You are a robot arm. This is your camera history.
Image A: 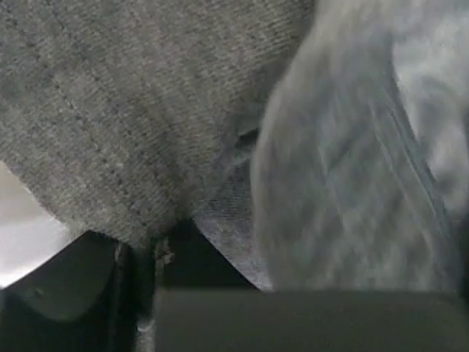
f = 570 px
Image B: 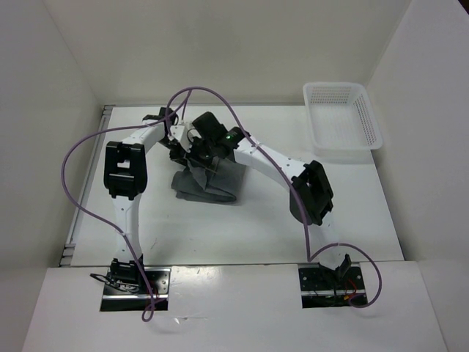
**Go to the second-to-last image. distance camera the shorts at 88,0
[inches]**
4 inches.

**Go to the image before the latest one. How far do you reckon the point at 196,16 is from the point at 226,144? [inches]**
1 inch.

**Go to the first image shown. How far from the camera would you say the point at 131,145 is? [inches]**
4 inches.

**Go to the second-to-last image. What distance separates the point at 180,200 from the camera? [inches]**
5 inches.

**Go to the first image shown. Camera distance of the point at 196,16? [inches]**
4 inches.

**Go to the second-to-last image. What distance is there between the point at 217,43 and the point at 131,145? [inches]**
1 inch.

